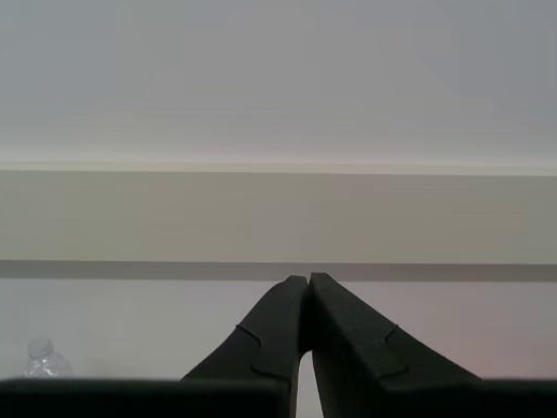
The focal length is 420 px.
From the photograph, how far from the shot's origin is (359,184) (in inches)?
15.11

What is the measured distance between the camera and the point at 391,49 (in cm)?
36.6

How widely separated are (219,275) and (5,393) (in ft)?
1.37

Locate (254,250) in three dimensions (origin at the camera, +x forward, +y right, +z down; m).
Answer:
(0.408, -0.024, 0.041)

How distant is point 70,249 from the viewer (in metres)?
0.41

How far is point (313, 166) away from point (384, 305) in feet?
0.57

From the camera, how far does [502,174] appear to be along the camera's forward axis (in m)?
0.39

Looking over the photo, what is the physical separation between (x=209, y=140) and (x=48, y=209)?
0.16 meters

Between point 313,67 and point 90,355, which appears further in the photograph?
point 90,355

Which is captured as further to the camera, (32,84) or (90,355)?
(90,355)

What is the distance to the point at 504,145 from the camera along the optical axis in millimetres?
396

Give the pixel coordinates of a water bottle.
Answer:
(43, 357)

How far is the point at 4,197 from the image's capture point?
1.259 ft

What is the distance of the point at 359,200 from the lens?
1.276ft

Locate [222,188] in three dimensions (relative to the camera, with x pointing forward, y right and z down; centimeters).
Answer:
(38.2, -5.1, -1.8)

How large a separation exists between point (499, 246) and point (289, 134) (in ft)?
0.75

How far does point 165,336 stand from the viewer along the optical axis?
1.635ft
